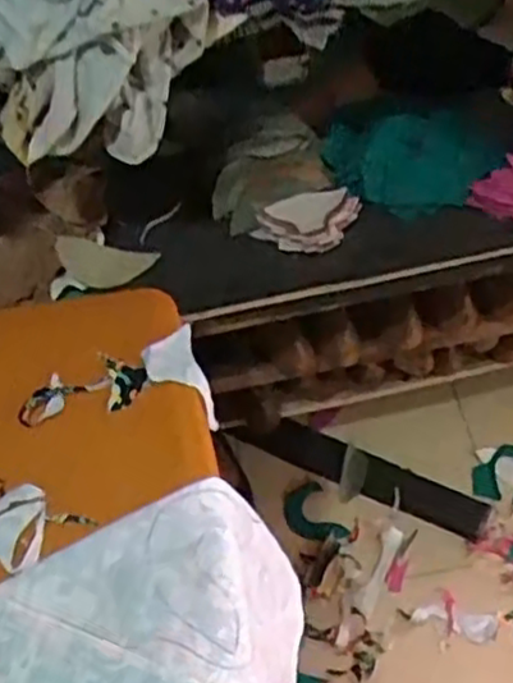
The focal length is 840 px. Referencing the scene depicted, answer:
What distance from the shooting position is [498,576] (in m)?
1.30

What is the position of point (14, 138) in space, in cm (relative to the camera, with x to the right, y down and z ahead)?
(-20.6, -17.2, 73.3)

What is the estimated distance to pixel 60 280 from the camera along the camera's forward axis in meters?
0.92

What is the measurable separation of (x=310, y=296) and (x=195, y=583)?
422 millimetres

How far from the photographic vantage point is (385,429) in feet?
4.84

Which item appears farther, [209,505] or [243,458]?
[243,458]

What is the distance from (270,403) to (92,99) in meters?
0.69

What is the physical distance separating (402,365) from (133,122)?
0.68 m

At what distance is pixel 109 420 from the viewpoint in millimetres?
686

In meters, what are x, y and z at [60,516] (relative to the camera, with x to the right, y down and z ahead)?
(-0.144, 0.129, 0.619)

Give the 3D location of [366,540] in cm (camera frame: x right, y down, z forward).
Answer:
(18.0, 32.5, 135.8)

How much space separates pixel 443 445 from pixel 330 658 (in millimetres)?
415

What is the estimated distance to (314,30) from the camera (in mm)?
743

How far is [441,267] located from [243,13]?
1.081 ft

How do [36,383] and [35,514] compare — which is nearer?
[35,514]

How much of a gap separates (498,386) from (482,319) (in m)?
0.40

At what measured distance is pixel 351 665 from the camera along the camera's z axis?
122.8cm

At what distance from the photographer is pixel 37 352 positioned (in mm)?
725

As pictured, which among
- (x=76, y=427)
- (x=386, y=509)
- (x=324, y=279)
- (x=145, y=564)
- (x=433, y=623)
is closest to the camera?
(x=145, y=564)

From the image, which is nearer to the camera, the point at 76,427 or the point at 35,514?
the point at 35,514

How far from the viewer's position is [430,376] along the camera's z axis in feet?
4.29

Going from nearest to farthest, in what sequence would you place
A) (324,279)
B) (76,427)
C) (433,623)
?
1. (76,427)
2. (324,279)
3. (433,623)

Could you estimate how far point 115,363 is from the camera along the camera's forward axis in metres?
0.70
